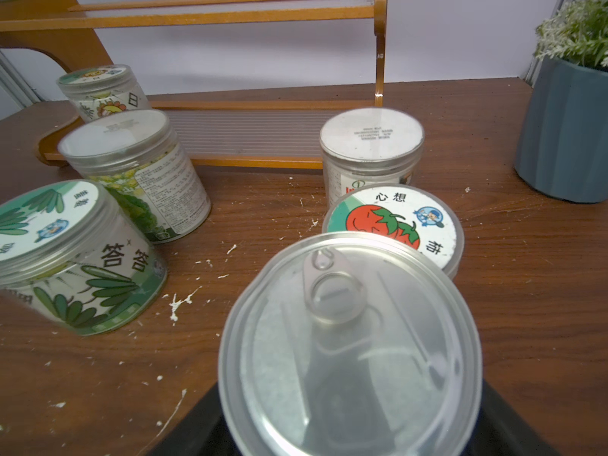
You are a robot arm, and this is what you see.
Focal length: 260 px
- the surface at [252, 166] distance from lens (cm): 36
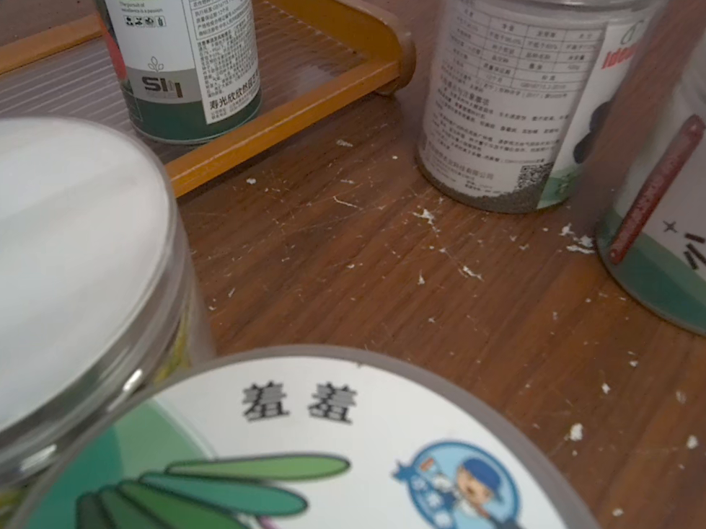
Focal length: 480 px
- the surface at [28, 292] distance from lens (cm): 8
